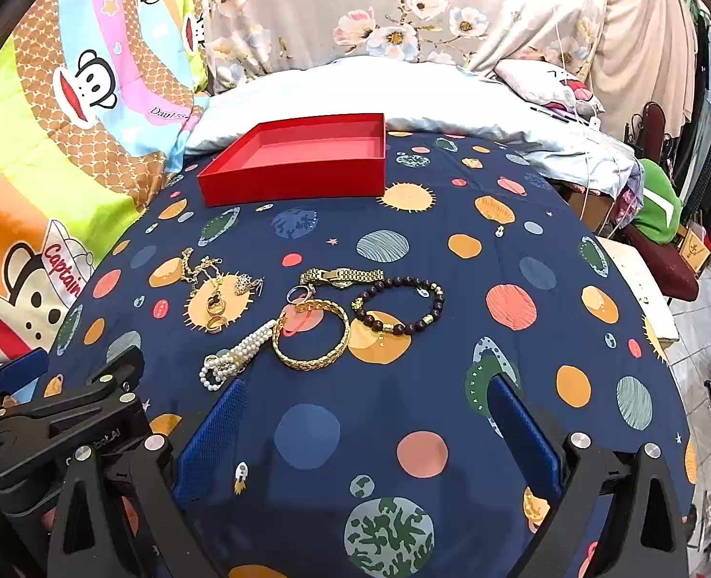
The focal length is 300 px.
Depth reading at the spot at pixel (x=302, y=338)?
8.5 inches
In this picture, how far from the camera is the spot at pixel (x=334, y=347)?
8.2 inches
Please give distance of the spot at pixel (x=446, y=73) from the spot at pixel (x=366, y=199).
42.1 inches
